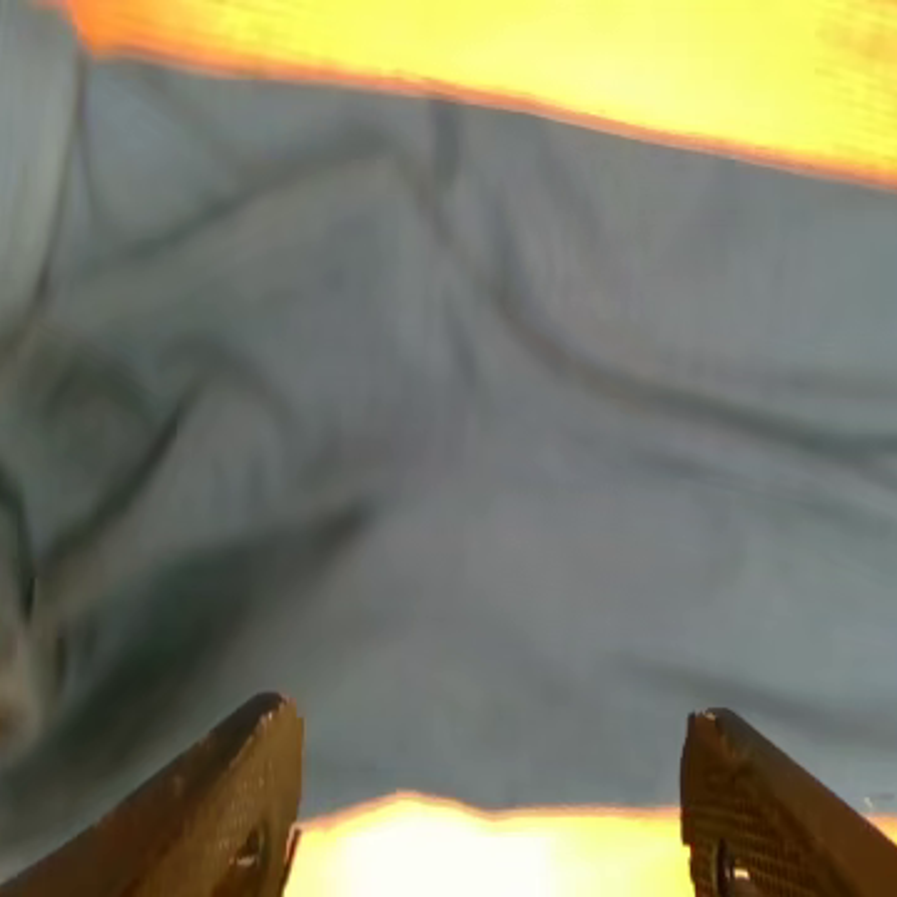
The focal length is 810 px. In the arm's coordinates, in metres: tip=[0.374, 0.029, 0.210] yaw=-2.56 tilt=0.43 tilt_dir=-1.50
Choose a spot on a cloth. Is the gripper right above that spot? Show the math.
Cloth: pixel (514, 432)
Spot straight below the gripper: (371, 488)
Gap right in the image ≈ 0.056 m
Gap up in the image ≈ 0.021 m
Image right, in the arm's axes = (cos(yaw), sin(yaw)) = (cos(-2.56), sin(-2.56)) = (-0.836, -0.549)
Image up, in the arm's axes = (-sin(yaw), cos(yaw)) = (0.549, -0.836)
Move = gap right · image right + gap up · image up = 0.056 · (-0.836, -0.549) + 0.021 · (0.549, -0.836) = (-0.035, -0.048) m
New position = tip + move = (0.374, 0.029) + (-0.035, -0.048) = (0.339, -0.019) m
Length of the move = √((-0.035)² + (-0.048)²) = 0.059 m
Lined up (within 0.02 m)? 0.059 ≥ 0.02, so no
